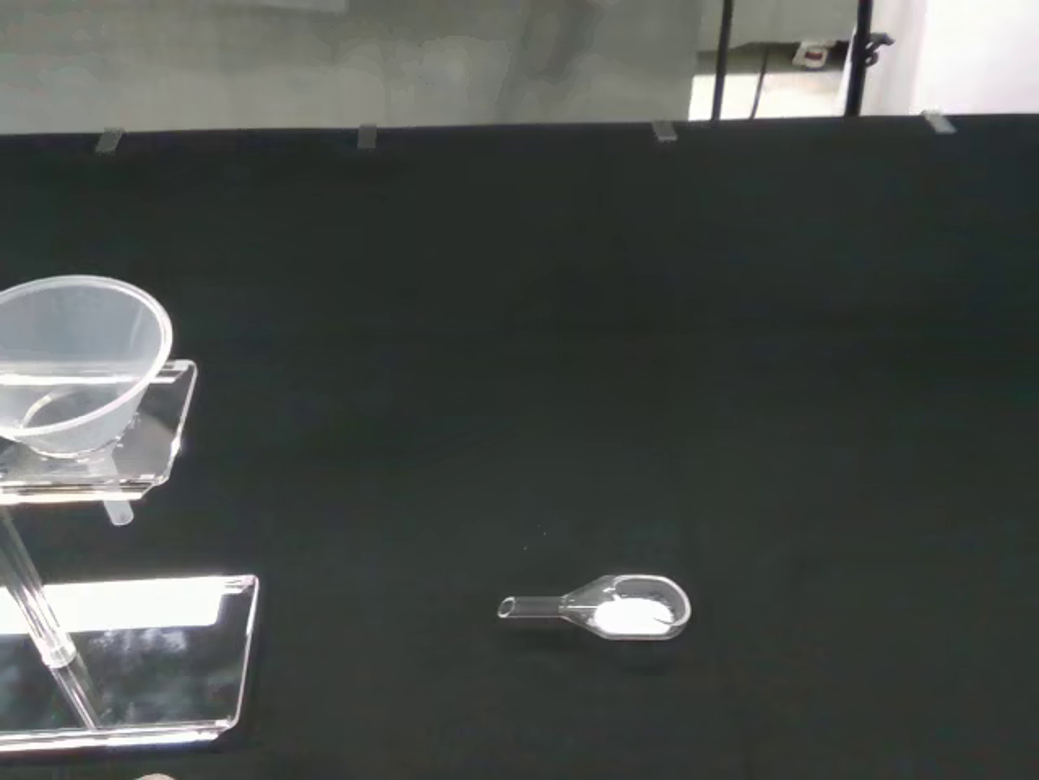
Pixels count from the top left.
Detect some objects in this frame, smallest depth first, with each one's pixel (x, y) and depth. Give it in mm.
clear plastic funnel: [80, 355], 427 mm
clear acrylic stand: [142, 662], 537 mm
clear glass flask: [630, 606], 560 mm

